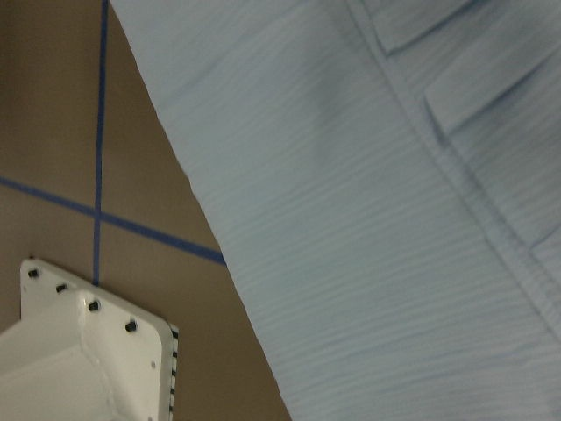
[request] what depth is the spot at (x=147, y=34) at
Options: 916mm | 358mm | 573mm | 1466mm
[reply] 358mm
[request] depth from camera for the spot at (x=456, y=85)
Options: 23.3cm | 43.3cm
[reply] 23.3cm
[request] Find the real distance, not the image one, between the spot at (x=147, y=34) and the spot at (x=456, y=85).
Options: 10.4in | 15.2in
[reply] 10.4in
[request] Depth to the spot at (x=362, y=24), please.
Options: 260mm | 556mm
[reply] 260mm
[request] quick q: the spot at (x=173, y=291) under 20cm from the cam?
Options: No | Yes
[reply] No
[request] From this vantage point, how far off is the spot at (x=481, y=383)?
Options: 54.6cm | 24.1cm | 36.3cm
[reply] 24.1cm
